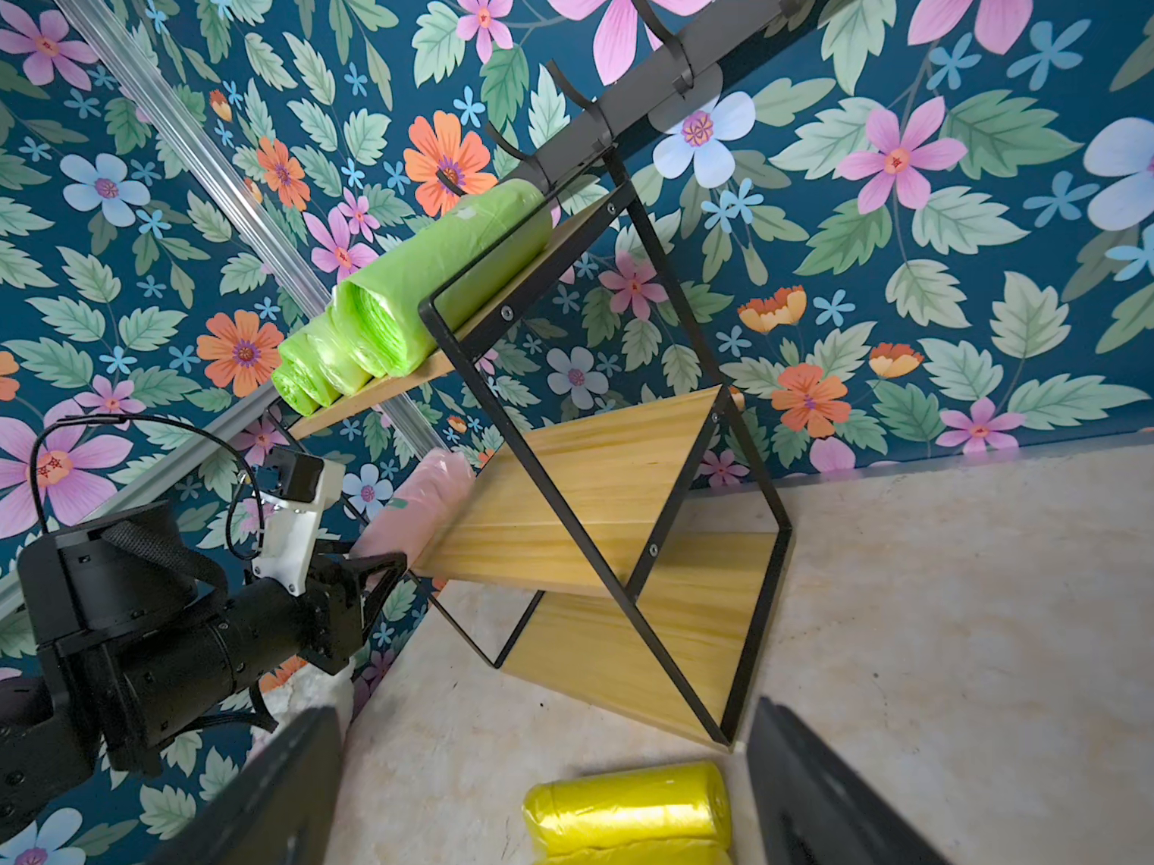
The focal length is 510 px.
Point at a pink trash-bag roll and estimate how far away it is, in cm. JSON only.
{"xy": [428, 500], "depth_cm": 47.4}
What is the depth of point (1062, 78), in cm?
31.6
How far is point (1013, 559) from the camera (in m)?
0.369
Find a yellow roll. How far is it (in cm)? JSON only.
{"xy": [594, 813], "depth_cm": 35.6}
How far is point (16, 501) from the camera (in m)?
0.541
